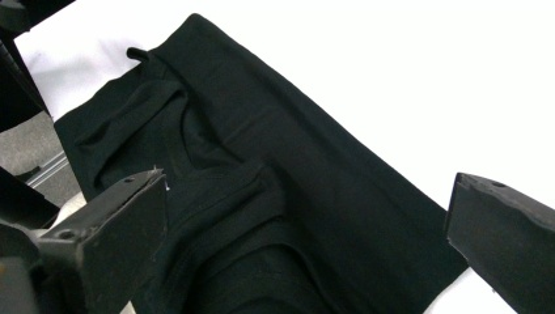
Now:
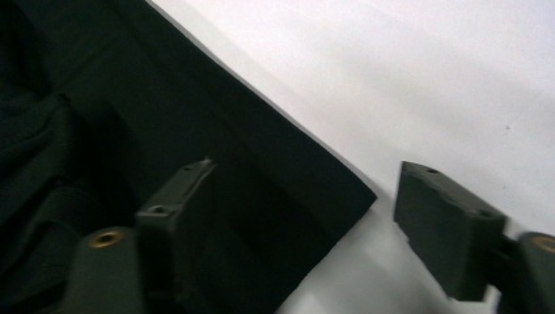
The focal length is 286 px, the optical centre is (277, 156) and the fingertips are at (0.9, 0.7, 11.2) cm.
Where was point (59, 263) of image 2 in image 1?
[279, 270]
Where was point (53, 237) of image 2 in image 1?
[266, 254]
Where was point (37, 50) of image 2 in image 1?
[204, 111]
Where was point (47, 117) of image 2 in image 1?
[257, 172]
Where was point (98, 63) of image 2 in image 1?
[260, 128]
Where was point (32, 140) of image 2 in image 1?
[247, 189]
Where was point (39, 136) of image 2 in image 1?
[252, 186]
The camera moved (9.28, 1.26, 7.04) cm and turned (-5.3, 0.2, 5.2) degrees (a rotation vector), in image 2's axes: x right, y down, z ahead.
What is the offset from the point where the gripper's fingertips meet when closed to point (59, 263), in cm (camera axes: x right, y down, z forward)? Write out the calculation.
Same point in image 1: (279, 270)
Lens distortion: small
With the camera's turn undone = (279, 270) rotated by (5.3, -0.2, -5.2) degrees = (287, 240)
Parallax in x = 287 − 59 = 228 px
Pixels from centre = 287 − 277 = 10 px
Depth = (focal length × move right − pixels from centre × move ahead) / parallax = (286 × 9.28 − 10 × 7.04) / 228 = (2654.08 − 70.4) / 228 = 2583.68 / 228 = 11.3 cm
Right of the camera = (x − centre x) × depth / focal length = (59 − 277) × 11.3 / 286 = -8.6 cm
Down from the camera = (y − centre y) × depth / focal length = (263 − 156) × 11.3 / 286 = 4.2 cm
Offset = (right, down, depth) − fingertips = (-8.6, 4.2, 11.3) − (0.9, 0.7, 11.2) = (-9.5, 3.5, 0.1) cm
Between the fingers? no
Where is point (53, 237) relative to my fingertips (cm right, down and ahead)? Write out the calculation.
Same point in image 1: (266, 254)
Lens distortion: small
With the camera's turn undone = (266, 254) rotated by (5.3, -0.2, -5.2) degrees = (273, 226)
Parallax in x = 273 − 53 = 220 px
Pixels from centre = 273 − 277 = -4 px
Depth = (focal length × move right − pixels from centre × move ahead) / parallax = (286 × 9.28 − (-4) × 7.04) / 220 = (2654.08 − (-28.16)) / 220 = 2682.24 / 220 = 12.2 cm
Right of the camera ≈ -9.7 cm
Down from the camera ≈ 3.5 cm
Offset = (right, down, depth) − fingertips = (-9.7, 3.5, 12.2) − (0.9, 0.7, 11.2) = (-10.6, 2.8, 1.0) cm
Between the fingers? no
